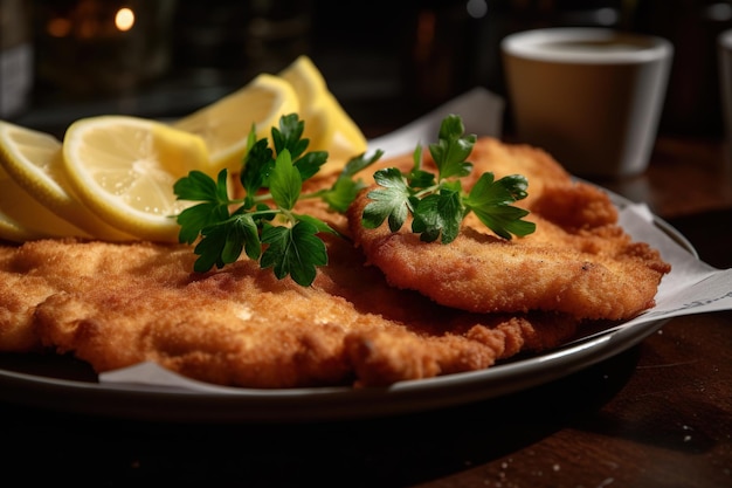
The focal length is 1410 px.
Q1. Distance of the lemon slice at x=131, y=171 from the lens?
A1. 58.3 cm, roughly.

Q2. Need the fried schnitzel at x=526, y=263's length.
A2. Looks like 11.3 cm.

Q3. Grasp planning: width of the lemon slice at x=131, y=171?
A3. roughly 5.8 cm

Q4. How much is the width of the white ceramic cup at x=588, y=96?
A4. Best guess: 7.8 cm.

